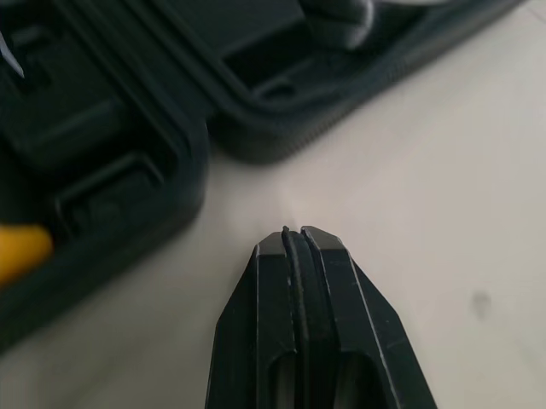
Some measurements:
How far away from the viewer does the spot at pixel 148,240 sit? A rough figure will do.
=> 9 centimetres.
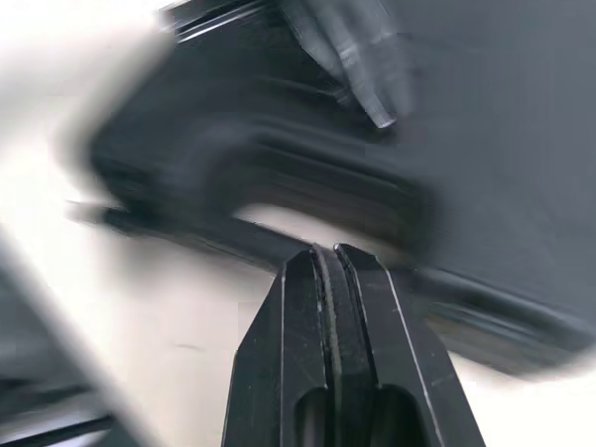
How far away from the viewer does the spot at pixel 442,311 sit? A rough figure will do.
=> 13 centimetres.
